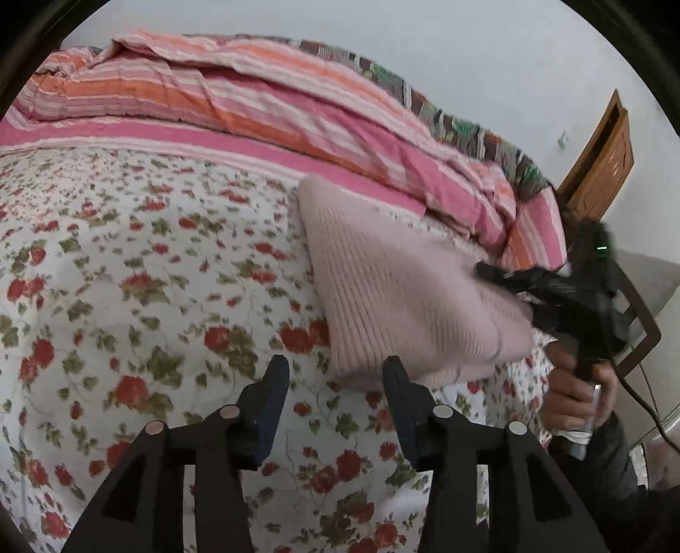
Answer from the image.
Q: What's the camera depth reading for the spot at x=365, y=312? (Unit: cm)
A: 17.1 cm
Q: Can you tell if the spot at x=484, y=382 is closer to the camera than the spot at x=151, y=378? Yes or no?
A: no
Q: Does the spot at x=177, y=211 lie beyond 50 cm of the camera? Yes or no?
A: no
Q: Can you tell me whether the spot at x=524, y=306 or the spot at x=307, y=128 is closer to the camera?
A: the spot at x=524, y=306
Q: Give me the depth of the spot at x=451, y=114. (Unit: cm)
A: 57.5 cm
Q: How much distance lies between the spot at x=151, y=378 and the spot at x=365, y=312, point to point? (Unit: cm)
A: 13.8 cm
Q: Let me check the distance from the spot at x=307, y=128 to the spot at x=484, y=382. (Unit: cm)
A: 45.8 cm
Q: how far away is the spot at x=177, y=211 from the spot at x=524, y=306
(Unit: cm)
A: 35.9 cm
